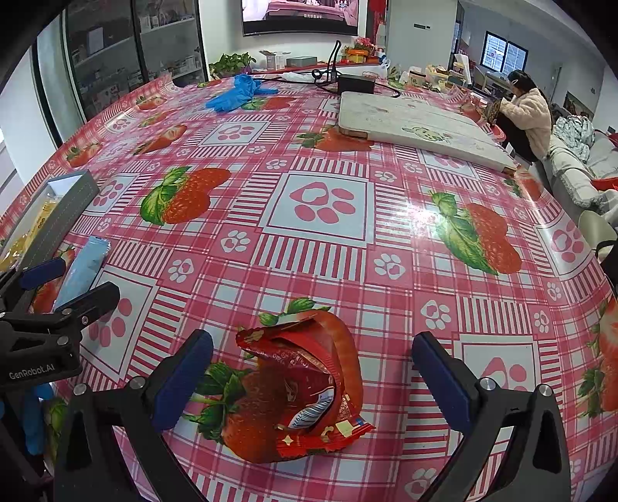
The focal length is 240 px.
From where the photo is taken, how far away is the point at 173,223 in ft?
0.52

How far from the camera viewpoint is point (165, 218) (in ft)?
0.53

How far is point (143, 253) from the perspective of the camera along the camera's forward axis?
14.3 cm

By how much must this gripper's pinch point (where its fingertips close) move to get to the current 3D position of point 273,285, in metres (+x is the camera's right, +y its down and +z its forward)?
(-0.022, -0.025, 0.000)

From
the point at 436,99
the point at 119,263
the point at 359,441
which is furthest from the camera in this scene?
the point at 436,99

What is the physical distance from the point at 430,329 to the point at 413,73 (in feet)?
4.76

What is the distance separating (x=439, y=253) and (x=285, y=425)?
0.14 meters

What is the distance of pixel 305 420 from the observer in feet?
0.21

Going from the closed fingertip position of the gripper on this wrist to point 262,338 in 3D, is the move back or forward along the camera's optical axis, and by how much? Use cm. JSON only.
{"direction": "back", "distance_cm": 4.6}

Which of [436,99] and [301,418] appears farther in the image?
[436,99]

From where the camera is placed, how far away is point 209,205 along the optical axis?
0.551ft

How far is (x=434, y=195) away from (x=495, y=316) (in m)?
0.11

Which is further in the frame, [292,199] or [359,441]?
[292,199]

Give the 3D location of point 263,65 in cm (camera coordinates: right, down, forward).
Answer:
(-45.1, -185.6, 161.7)

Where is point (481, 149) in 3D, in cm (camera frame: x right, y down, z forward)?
(21.8, -14.7, 22.3)

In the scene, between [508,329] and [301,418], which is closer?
[301,418]

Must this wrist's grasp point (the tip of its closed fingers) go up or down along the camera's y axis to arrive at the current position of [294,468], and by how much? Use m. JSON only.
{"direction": "down", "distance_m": 0.054}

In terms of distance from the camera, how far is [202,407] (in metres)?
0.09

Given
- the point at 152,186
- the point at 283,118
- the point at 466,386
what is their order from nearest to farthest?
the point at 466,386 < the point at 152,186 < the point at 283,118

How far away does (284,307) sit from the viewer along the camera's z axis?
122mm

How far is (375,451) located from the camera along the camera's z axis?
0.263 ft

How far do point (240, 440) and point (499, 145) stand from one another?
1.509ft

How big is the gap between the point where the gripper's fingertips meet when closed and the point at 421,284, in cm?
6.8

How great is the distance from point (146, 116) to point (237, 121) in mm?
335

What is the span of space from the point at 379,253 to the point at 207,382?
4.75 inches

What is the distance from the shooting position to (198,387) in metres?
0.10

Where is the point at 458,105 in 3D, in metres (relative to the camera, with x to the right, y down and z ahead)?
(0.316, -0.341, 0.356)
